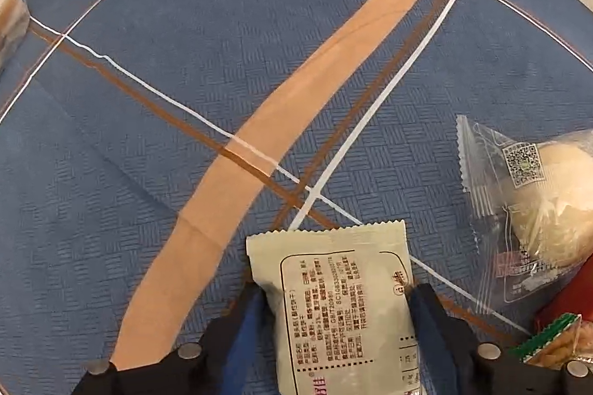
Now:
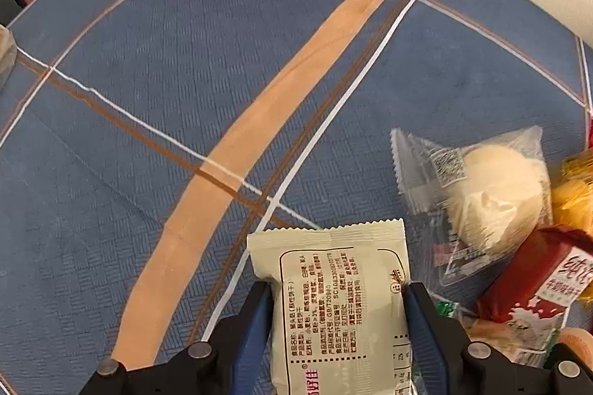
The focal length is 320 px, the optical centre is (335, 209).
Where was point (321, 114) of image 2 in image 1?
[371, 94]
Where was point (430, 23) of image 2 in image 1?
[483, 8]
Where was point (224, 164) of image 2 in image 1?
[255, 144]
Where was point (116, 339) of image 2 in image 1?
[115, 344]
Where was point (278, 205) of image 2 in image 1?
[318, 197]
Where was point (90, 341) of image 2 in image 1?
[85, 344]
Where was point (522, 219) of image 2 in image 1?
[592, 229]
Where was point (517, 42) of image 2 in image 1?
[569, 38]
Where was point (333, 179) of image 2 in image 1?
[384, 169]
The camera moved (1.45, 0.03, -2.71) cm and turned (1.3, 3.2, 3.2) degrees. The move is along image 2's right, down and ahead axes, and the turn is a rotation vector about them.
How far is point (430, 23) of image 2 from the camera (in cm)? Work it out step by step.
Same point in image 1: (483, 8)
Lens distortion: too large to triangulate
Estimated depth ≈ 22.2 cm
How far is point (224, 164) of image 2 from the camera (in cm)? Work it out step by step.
Same point in image 1: (255, 144)
Lens distortion: small
With the camera's turn undone = (255, 144) rotated by (-1.3, -3.2, -3.2) degrees = (233, 156)
Disparity in x = 233 − 224 = 9 px, too small to triangulate
Estimated depth ≈ 16.3 cm
